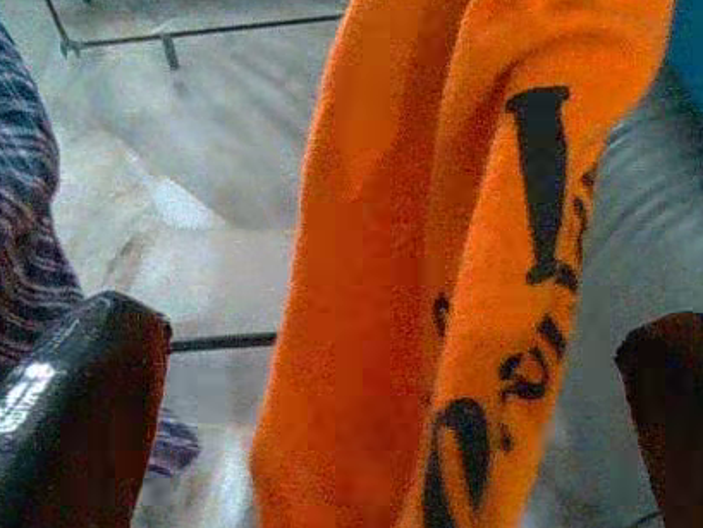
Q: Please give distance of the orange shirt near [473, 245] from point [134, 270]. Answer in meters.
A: Close to 0.936 meters.
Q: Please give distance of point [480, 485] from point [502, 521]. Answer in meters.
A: Close to 0.006 meters.
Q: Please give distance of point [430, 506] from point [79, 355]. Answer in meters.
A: Close to 0.048 meters.
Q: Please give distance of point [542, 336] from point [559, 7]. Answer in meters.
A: Close to 0.046 meters.
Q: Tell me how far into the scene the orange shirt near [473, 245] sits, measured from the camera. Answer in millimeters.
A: 94 millimeters, roughly.
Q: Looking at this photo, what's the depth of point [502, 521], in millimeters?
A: I'd estimate 89 millimeters.
